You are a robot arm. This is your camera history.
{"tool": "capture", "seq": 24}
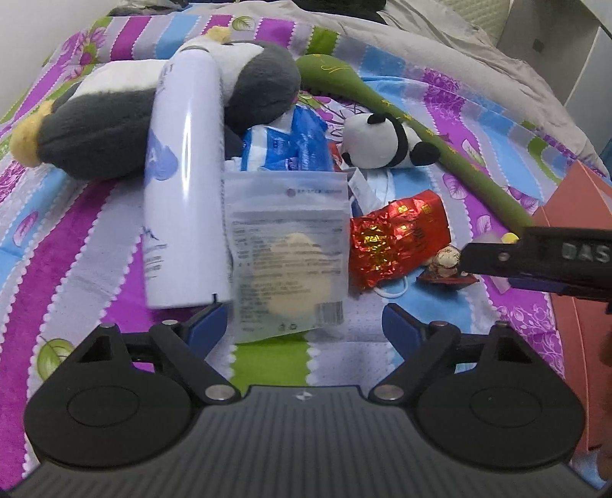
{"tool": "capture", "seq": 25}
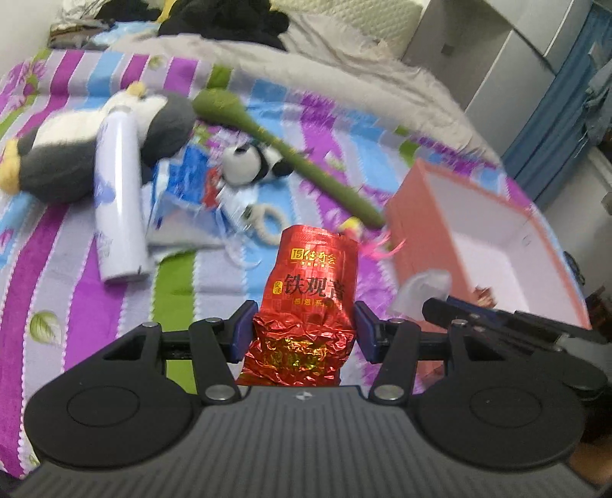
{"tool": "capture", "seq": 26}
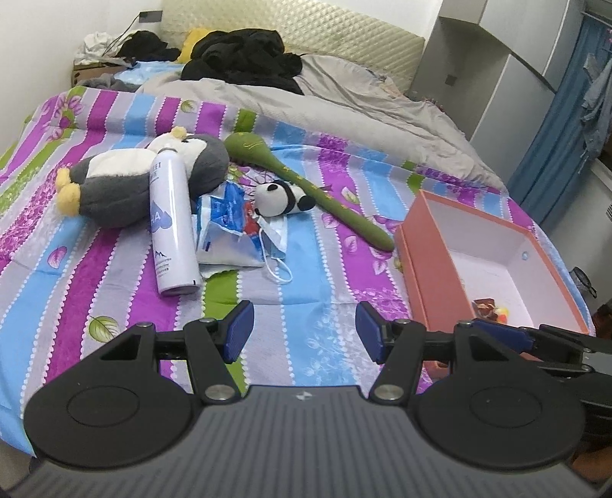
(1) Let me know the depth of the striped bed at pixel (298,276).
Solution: 42.5 cm.
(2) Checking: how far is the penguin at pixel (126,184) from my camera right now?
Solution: 34.6 cm.
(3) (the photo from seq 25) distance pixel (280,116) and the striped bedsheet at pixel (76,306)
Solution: 51.2 cm.
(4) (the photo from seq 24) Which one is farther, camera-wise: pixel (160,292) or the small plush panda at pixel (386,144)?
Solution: The small plush panda at pixel (386,144).
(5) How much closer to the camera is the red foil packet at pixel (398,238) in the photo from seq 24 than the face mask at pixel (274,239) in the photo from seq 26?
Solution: 22.5 cm.
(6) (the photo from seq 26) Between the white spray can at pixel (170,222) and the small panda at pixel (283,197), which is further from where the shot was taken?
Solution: The small panda.
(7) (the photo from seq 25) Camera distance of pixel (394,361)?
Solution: 7.3 cm.
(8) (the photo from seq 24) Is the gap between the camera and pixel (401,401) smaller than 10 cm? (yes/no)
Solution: Yes.
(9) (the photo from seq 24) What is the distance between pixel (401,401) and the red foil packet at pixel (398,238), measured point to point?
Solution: 16.7 cm.
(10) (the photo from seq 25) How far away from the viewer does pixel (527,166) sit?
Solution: 180.1 cm.
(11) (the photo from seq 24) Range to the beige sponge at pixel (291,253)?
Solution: 17.5 cm.
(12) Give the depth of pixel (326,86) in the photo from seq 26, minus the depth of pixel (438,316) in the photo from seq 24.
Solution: 79.8 cm.
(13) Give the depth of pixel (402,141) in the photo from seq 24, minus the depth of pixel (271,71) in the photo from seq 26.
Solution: -63.1 cm.
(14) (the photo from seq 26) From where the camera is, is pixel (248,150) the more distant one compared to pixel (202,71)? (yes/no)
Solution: No.
